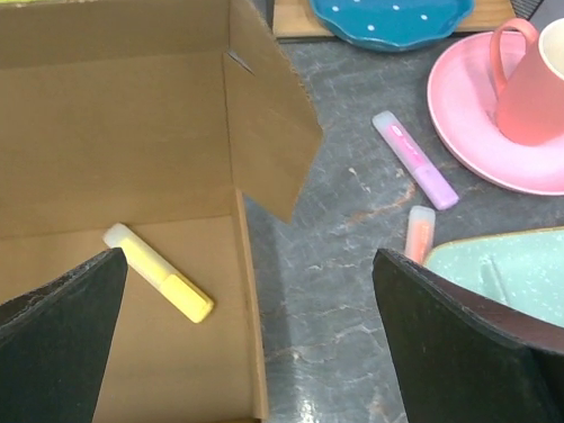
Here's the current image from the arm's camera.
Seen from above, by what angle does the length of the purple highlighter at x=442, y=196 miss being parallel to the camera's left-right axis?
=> Approximately 62 degrees
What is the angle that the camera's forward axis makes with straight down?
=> Approximately 23 degrees
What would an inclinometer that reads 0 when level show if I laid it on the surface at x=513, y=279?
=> Approximately 4 degrees
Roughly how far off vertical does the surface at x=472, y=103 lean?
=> Approximately 87 degrees
